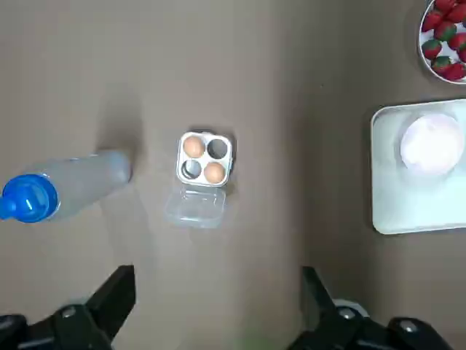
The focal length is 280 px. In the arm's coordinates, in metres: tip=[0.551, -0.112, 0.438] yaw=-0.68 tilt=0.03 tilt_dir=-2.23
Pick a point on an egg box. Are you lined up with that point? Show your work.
Egg box: pixel (204, 162)
Going straight down, the gripper lands at: (233, 170)
Error right in the picture ≈ -0.058 m
Error up in the picture ≈ 0.020 m
Picture right, in the arm's axes = (cos(yaw), sin(yaw)) = (cos(-0.68), sin(-0.68)) = (0.778, -0.629)
Picture up, in the arm's axes = (-sin(yaw), cos(yaw)) = (0.629, 0.778)
Move = error right × picture right + error up × picture up = -0.058 × (0.778, -0.629) + 0.020 × (0.629, 0.778) = (-0.033, 0.052) m
Goal = tip + move = (0.551, -0.112) + (-0.033, 0.052) = (0.518, -0.060) m
Length of the move = √((-0.033)² + 0.052²) = 0.062 m
Lined up (within 0.02 m)? 0.062 ≥ 0.02, so no
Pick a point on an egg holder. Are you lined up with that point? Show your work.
Egg holder: pixel (190, 168)
Going straight down, the gripper lands at: (233, 170)
Error right in the picture ≈ -0.090 m
Error up in the picture ≈ 0.007 m
Picture right, in the arm's axes = (cos(yaw), sin(yaw)) = (cos(-0.68), sin(-0.68)) = (0.778, -0.629)
Picture up, in the arm's axes = (-sin(yaw), cos(yaw)) = (0.629, 0.778)
Move = error right × picture right + error up × picture up = -0.090 × (0.778, -0.629) + 0.007 × (0.629, 0.778) = (-0.066, 0.062) m
Goal = tip + move = (0.551, -0.112) + (-0.066, 0.062) = (0.485, -0.050) m
Length of the move = √((-0.066)² + 0.062²) = 0.091 m
Lined up (within 0.02 m)? 0.091 ≥ 0.02, so no
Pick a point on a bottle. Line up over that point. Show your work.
Bottle: pixel (54, 189)
Going straight down, the gripper lands at: (233, 170)
Error right in the picture ≈ -0.235 m
Error up in the picture ≈ 0.004 m
Picture right, in the arm's axes = (cos(yaw), sin(yaw)) = (cos(-0.68), sin(-0.68)) = (0.778, -0.629)
Picture up, in the arm's axes = (-sin(yaw), cos(yaw)) = (0.629, 0.778)
Move = error right × picture right + error up × picture up = -0.235 × (0.778, -0.629) + 0.004 × (0.629, 0.778) = (-0.180, 0.151) m
Goal = tip + move = (0.551, -0.112) + (-0.180, 0.151) = (0.371, 0.039) m
Length of the move = √((-0.180)² + 0.151²) = 0.235 m
Lined up before the move (within 0.02 m)? 0.235 ≥ 0.02, so no
